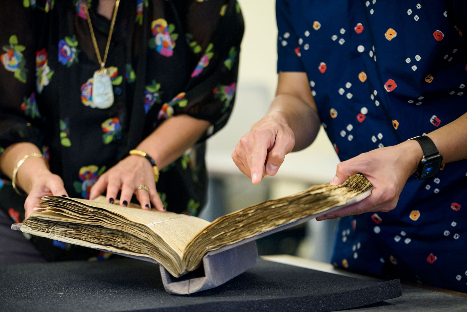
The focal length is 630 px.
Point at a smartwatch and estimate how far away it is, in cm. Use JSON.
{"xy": [428, 158], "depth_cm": 74.3}
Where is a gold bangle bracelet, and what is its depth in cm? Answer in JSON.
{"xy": [17, 168], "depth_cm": 92.9}
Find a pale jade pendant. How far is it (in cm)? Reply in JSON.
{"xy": [102, 89], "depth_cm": 101.5}
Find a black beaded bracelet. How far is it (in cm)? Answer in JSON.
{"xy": [150, 160], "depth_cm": 97.0}
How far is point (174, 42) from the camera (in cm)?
105.2
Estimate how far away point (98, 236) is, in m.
0.731
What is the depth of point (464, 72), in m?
0.833
